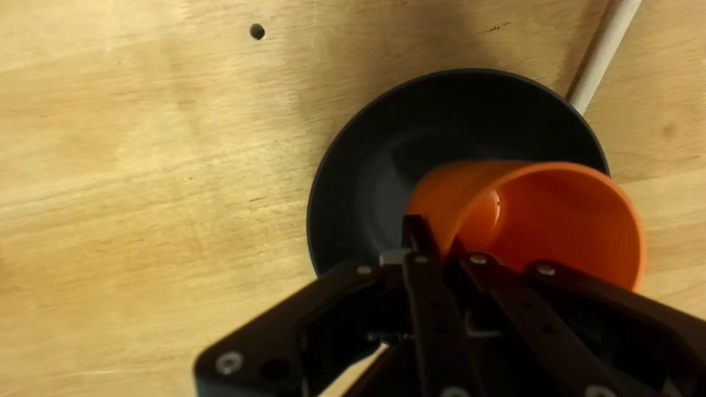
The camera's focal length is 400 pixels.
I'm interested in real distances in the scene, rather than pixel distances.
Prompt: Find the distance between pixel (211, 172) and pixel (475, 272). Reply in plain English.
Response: Best guess: 22 centimetres.

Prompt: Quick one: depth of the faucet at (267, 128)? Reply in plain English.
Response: I can't spot any faucet.

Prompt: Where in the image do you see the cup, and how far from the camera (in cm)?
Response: (562, 221), 20 centimetres

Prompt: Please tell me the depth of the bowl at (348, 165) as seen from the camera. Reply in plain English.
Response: About 26 centimetres.

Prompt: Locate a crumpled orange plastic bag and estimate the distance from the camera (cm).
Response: The camera can't see the crumpled orange plastic bag from here.

